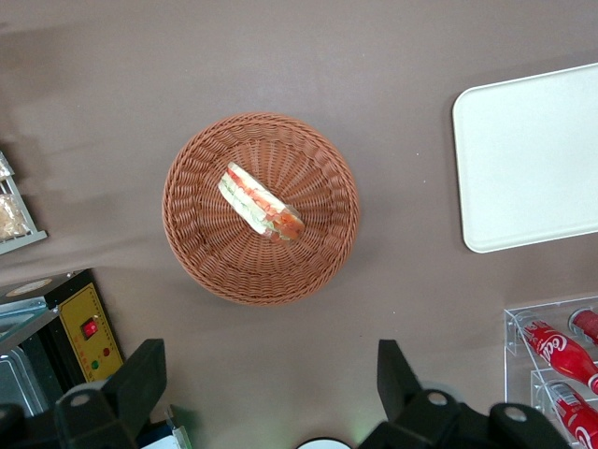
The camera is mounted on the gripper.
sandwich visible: True.
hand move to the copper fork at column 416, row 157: Not in this picture.
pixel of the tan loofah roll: Not found.
